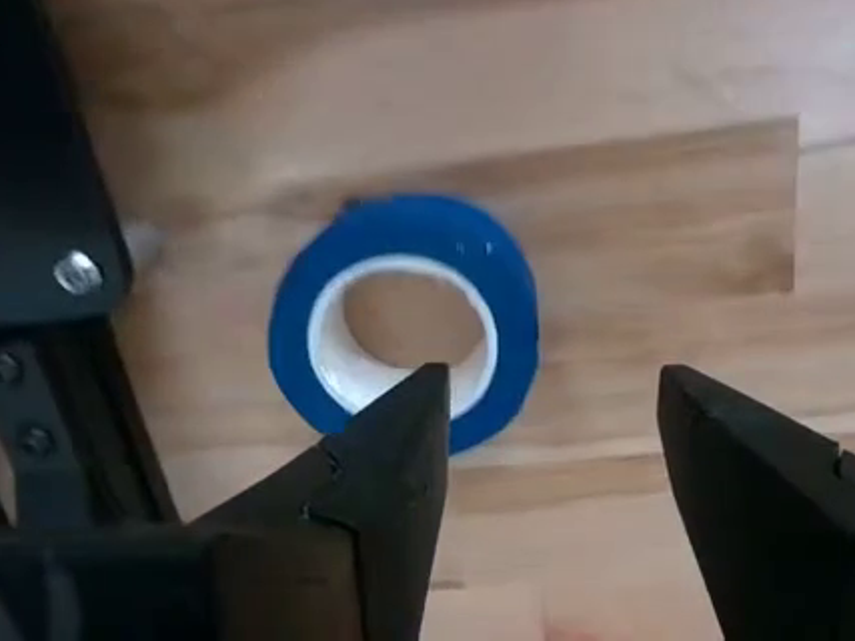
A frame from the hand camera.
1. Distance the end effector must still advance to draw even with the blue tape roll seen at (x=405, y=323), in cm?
Estimated 6.4 cm.
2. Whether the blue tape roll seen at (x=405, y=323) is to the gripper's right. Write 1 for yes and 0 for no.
0
